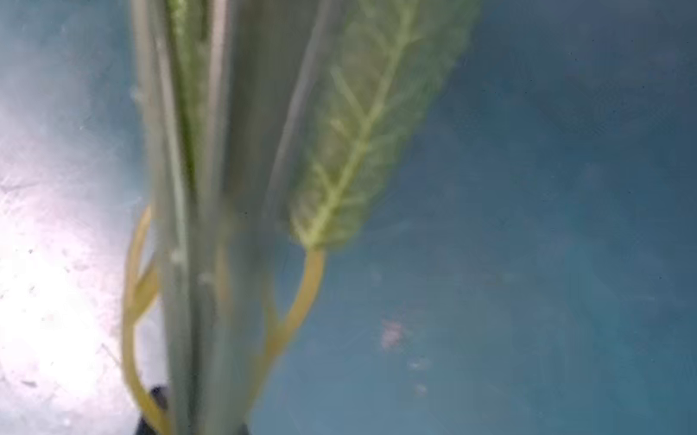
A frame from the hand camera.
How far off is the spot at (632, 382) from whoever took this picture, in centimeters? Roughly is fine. Roughly 22cm
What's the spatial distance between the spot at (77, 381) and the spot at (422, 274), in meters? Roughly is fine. Roughly 0.10m
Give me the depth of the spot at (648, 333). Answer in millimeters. Roughly 213mm
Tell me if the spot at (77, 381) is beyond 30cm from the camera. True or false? False
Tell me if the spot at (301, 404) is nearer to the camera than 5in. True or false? False
